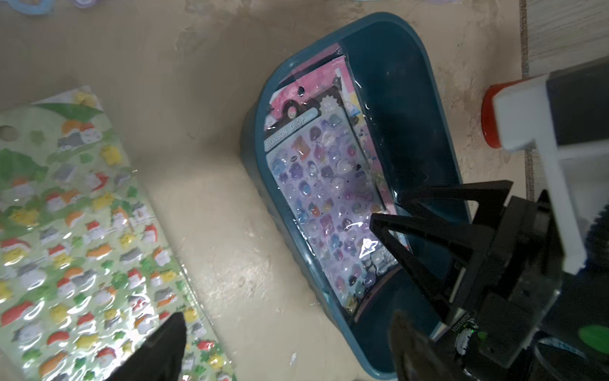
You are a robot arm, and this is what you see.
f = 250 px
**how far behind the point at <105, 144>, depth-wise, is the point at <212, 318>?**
46 mm

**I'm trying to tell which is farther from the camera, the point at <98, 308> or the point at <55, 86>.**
The point at <98, 308>

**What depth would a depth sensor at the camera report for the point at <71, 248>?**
141 mm

